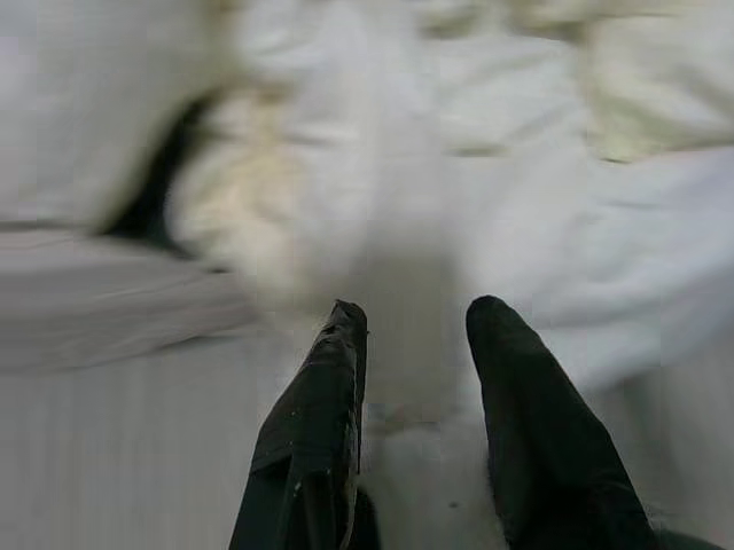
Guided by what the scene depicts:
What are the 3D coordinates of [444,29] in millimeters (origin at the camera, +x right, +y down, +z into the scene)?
(26, -89, 166)

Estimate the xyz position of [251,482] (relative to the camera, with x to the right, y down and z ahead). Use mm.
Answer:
(-16, 28, 63)

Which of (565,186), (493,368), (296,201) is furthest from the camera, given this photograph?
(565,186)

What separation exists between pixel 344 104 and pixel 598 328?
151 millimetres

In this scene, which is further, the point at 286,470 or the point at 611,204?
the point at 611,204

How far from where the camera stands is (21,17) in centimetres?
10.6

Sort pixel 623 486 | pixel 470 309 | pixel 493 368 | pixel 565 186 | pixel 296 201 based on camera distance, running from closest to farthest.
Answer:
pixel 623 486 < pixel 493 368 < pixel 470 309 < pixel 296 201 < pixel 565 186

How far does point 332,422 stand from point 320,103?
0.096 meters

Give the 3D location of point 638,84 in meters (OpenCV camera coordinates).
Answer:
(0.104, -0.074, 0.179)

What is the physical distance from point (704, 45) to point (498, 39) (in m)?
0.074

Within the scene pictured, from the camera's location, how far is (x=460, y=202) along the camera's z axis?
0.161 m

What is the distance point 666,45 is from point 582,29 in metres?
0.031

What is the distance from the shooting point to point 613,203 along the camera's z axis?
177 millimetres

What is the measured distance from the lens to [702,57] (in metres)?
0.170

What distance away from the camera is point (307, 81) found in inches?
5.03

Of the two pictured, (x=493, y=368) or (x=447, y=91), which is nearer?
(x=493, y=368)

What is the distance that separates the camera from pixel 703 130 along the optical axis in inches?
7.10

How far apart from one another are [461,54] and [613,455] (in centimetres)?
14.8

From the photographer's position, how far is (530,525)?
6.9 cm

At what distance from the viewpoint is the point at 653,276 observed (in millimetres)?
192

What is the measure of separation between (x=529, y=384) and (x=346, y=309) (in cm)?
4.5

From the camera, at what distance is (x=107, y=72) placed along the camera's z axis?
0.123 metres

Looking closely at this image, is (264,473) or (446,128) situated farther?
(446,128)
